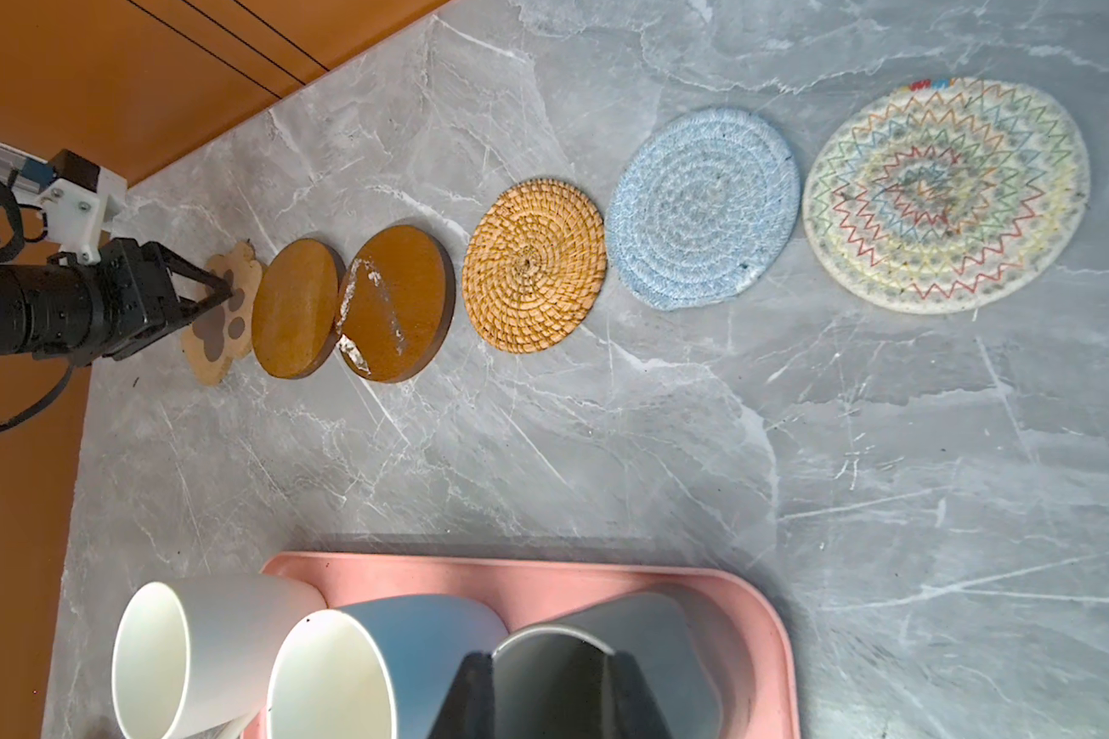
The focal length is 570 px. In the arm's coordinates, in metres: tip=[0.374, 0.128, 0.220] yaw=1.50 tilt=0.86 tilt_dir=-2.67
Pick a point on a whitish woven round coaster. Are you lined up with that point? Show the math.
Whitish woven round coaster: pixel (947, 192)
Where the gripper would land if it went straight down: (776, 565)
Gap right in the picture ≈ 0.087 m
Gap up in the picture ≈ 0.153 m
Picture right, in the arm's axes = (cos(yaw), sin(yaw)) = (cos(1.50), sin(1.50)) = (0.071, 0.997)
Picture up, in the arm's axes = (-sin(yaw), cos(yaw)) = (-0.997, 0.071)
Move = gap right × picture right + gap up × picture up = 0.087 × (0.071, 0.997) + 0.153 × (-0.997, 0.071) = (-0.146, 0.098) m
New position = tip + move = (0.374, 0.128) + (-0.146, 0.098) = (0.228, 0.226) m
Distance to move = √((-0.146)² + 0.098²) = 0.176 m
Lined up (within 0.02 m)? 0.176 ≥ 0.02, so no
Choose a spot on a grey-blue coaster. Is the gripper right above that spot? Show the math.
Grey-blue coaster: pixel (709, 192)
Where the gripper would land if it went straight down: (776, 565)
Gap right in the picture ≈ -0.017 m
Gap up in the picture ≈ 0.180 m
Picture right, in the arm's axes = (cos(yaw), sin(yaw)) = (cos(1.50), sin(1.50)) = (0.071, 0.997)
Picture up, in the arm's axes = (-sin(yaw), cos(yaw)) = (-0.997, 0.071)
Move = gap right × picture right + gap up × picture up = -0.017 × (0.071, 0.997) + 0.180 × (-0.997, 0.071) = (-0.181, -0.004) m
New position = tip + move = (0.374, 0.128) + (-0.181, -0.004) = (0.193, 0.124) m
Distance to move = √((-0.181)² + (-0.004)²) = 0.181 m
Lined up (within 0.02 m)? 0.181 ≥ 0.02, so no
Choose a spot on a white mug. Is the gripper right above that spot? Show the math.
White mug: pixel (199, 631)
Where the gripper would land if it went straight down: (776, 565)
Gap right in the picture ≈ -0.286 m
Gap up in the picture ≈ -0.036 m
Picture right, in the arm's axes = (cos(yaw), sin(yaw)) = (cos(1.50), sin(1.50)) = (0.071, 0.997)
Picture up, in the arm's axes = (-sin(yaw), cos(yaw)) = (-0.997, 0.071)
Move = gap right × picture right + gap up × picture up = -0.286 × (0.071, 0.997) + (-0.036) × (-0.997, 0.071) = (0.016, -0.288) m
New position = tip + move = (0.374, 0.128) + (0.016, -0.288) = (0.390, -0.160) m
Distance to move = √(0.016² + (-0.288)²) = 0.288 m
Lined up (within 0.02 m)? 0.288 ≥ 0.02, so no
